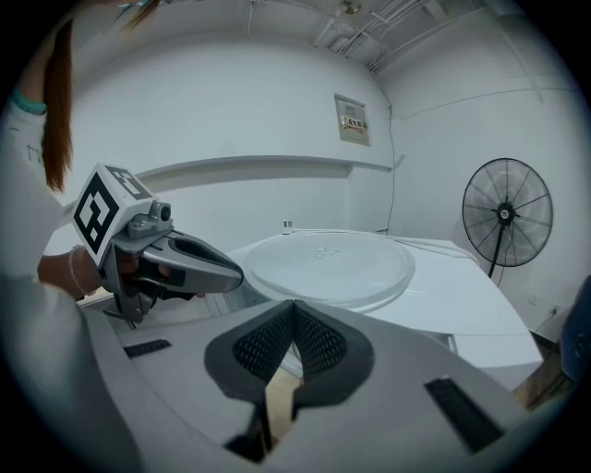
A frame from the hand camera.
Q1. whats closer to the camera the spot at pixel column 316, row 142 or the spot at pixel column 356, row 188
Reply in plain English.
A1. Pretty sure it's the spot at pixel column 316, row 142.

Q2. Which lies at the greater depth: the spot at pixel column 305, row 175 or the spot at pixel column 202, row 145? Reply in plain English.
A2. That's the spot at pixel column 305, row 175.

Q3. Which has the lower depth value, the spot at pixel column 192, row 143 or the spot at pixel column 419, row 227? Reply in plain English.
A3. The spot at pixel column 192, row 143, it seems.

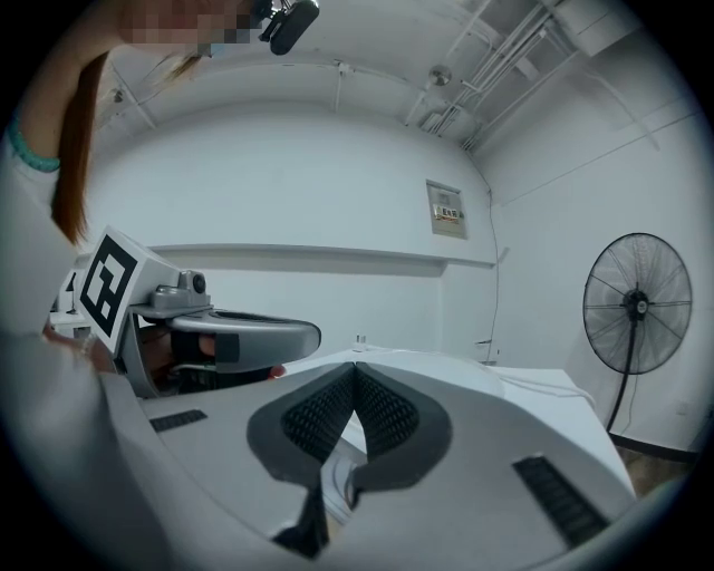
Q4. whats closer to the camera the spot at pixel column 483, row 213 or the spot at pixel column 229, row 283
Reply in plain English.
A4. Pretty sure it's the spot at pixel column 229, row 283.

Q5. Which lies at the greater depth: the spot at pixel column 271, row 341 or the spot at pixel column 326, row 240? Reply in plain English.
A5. That's the spot at pixel column 326, row 240.

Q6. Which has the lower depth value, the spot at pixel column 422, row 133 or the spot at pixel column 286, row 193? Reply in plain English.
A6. The spot at pixel column 286, row 193, it seems.

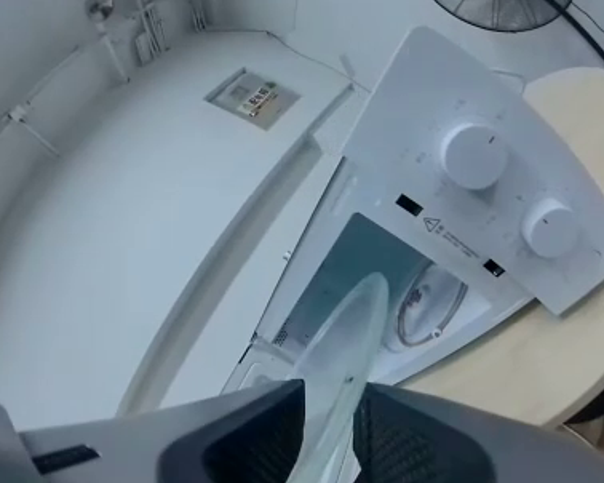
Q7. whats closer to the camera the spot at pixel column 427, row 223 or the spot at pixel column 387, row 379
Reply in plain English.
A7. Pretty sure it's the spot at pixel column 427, row 223.

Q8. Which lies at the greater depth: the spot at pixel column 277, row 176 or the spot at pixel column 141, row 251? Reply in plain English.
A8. That's the spot at pixel column 277, row 176.

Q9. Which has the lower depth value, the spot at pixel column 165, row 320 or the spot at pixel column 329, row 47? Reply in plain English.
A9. The spot at pixel column 165, row 320, it seems.

